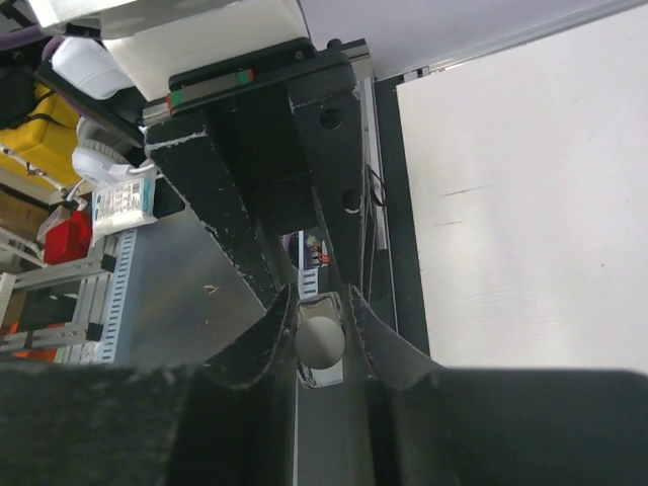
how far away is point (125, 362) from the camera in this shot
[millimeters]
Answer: 620 mm
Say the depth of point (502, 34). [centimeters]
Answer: 57.6 cm
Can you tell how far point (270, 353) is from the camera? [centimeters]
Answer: 8.5 cm
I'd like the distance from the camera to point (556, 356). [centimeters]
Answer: 39.7 cm
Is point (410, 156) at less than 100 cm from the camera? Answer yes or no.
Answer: Yes
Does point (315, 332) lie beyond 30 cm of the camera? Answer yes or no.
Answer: No
